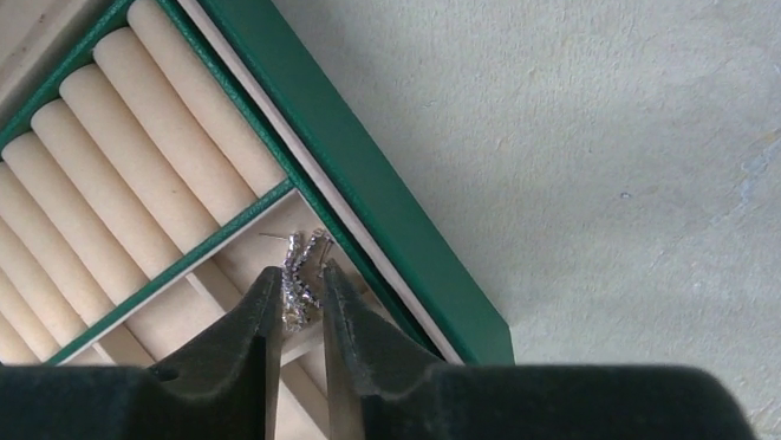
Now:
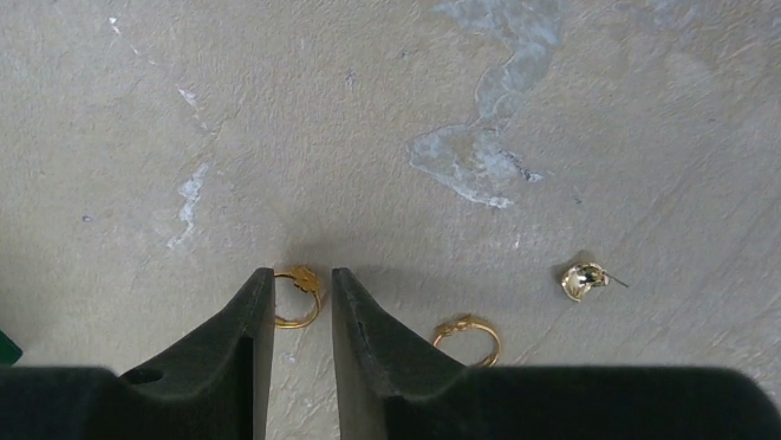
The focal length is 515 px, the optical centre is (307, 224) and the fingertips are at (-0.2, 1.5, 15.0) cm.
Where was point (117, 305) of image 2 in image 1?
[631, 281]
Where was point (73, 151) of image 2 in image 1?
[632, 130]
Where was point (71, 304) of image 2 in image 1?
[579, 280]
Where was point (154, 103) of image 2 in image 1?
[740, 80]
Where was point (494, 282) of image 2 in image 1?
out of view
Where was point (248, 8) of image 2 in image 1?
out of view
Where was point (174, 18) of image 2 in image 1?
out of view
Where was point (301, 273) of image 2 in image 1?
out of view
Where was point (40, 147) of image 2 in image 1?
[596, 126]
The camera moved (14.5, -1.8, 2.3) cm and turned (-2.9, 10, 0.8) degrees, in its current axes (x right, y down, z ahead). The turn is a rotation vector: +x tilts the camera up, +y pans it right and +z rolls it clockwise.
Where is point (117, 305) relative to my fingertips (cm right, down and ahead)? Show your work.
Same point in image 1: (631, 281)
Lens distortion: small
Without the rotation = (631, 281) rotated by (2.9, -10, -0.8) degrees = (516, 247)
Disparity in x = 516 − 117 = 399 px
Pixels from centre = 516 − 307 = 209 px
Depth = (focal length × move right − pixels from centre × move ahead) / disparity = (515 × 14.5 − 209 × 2.3) / 399 = (7467.5 − 480.7) / 399 = 6986.8 / 399 = 17.5 cm
Right of the camera = (x − centre x) × depth / focal length = (117 − 307) × 17.5 / 515 = -6.5 cm
Down from the camera = (y − centre y) × depth / focal length = (305 − 224) × 17.5 / 515 = 2.8 cm
Offset = (right, down, depth) − fingertips = (-6.5, 2.8, 17.5) − (-0.2, 1.5, 15.0) = (-6.3, 1.3, 2.5) cm
Between the fingers? no
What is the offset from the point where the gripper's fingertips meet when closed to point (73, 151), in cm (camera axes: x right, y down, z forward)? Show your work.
Same point in image 1: (632, 130)
Lens distortion: small
Without the rotation = (632, 130) rotated by (2.9, -10, -0.8) degrees = (519, 109)
Disparity in x = 519 − 73 = 446 px
Pixels from centre = 519 − 307 = 212 px
Depth = (focal length × move right − pixels from centre × move ahead) / disparity = (515 × 14.5 − 212 × 2.3) / 446 = (7467.5 − 487.6) / 446 = 6979.9 / 446 = 15.6 cm
Right of the camera = (x − centre x) × depth / focal length = (73 − 307) × 15.6 / 515 = -7.1 cm
Down from the camera = (y − centre y) × depth / focal length = (151 − 224) × 15.6 / 515 = -2.2 cm
Offset = (right, down, depth) − fingertips = (-7.1, -2.2, 15.6) − (-0.2, 1.5, 15.0) = (-6.9, -3.7, 0.6) cm
Between the fingers? no
